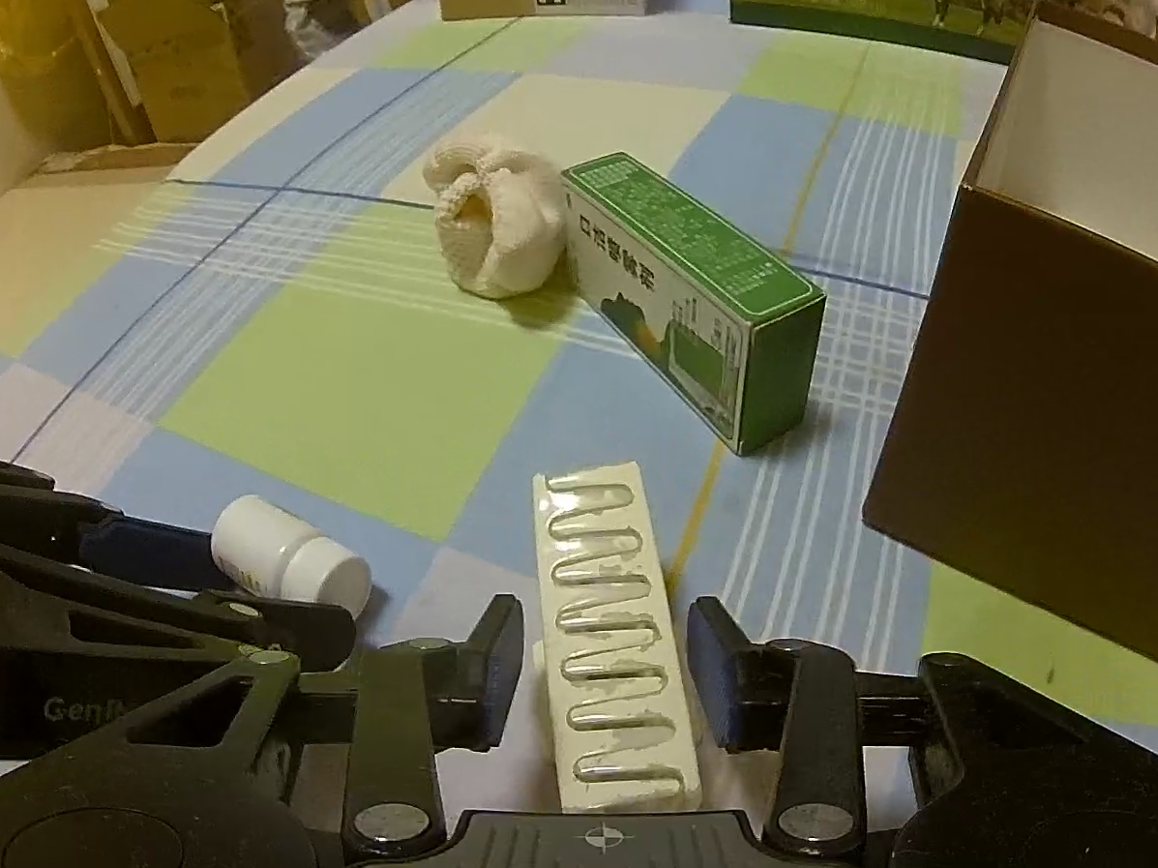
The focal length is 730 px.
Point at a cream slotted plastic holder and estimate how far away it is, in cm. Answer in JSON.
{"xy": [623, 733], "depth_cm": 11.9}
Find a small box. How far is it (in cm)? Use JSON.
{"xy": [720, 314], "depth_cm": 20.4}
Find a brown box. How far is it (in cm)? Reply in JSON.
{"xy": [1134, 432], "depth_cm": 13.2}
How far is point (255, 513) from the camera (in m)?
0.197
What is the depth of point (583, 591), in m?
0.139
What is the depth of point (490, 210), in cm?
26.6
